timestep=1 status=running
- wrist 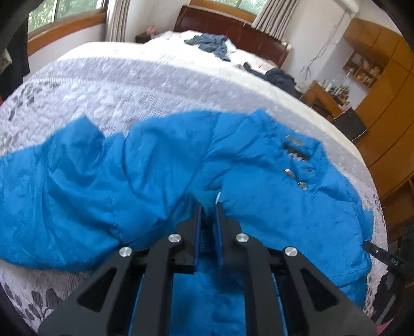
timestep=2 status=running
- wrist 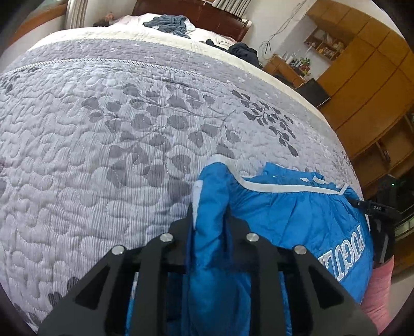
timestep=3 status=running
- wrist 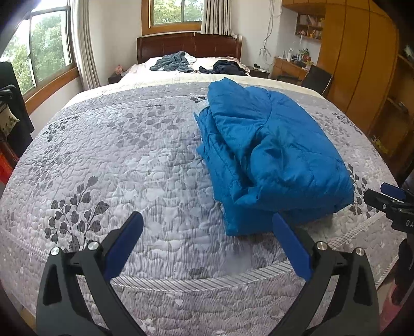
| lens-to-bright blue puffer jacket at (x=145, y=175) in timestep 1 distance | 14.6 centimetres |
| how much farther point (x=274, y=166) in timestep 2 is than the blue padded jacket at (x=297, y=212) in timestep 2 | 5.2 centimetres |
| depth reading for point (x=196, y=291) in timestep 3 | 15.4 centimetres |
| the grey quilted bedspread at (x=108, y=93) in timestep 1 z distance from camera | 22.0 centimetres |
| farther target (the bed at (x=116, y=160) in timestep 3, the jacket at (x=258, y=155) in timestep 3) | The bed |
